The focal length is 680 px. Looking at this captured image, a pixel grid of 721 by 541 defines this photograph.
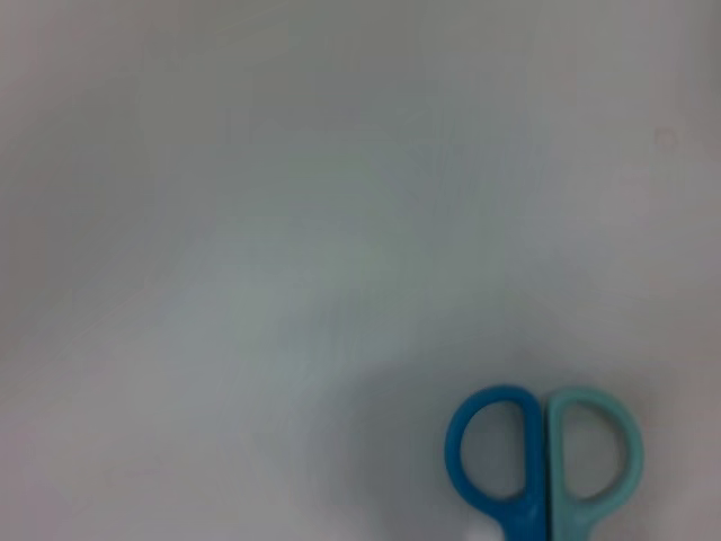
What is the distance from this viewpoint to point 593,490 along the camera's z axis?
184mm

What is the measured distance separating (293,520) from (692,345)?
0.389ft

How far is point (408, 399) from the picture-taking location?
0.19m

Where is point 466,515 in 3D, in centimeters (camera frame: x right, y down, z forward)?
(2.6, 6.5, 18.4)

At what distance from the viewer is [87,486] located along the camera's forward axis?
0.19 m

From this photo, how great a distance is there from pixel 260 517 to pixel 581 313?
10.4 centimetres

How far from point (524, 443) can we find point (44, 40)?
0.595 ft

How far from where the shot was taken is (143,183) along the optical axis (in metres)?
0.20

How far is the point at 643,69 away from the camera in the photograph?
201 mm

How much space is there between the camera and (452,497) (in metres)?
0.18

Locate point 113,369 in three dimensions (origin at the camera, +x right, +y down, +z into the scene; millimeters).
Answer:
(-71, 27, 191)

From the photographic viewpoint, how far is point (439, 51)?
0.20 metres

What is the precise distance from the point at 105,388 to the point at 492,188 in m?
0.12

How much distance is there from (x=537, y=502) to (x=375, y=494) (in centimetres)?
4.3

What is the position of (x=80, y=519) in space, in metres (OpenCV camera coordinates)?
(-0.078, 0.066, 0.186)

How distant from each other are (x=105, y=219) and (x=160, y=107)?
36mm

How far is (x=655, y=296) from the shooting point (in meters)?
0.19

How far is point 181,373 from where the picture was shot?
191mm
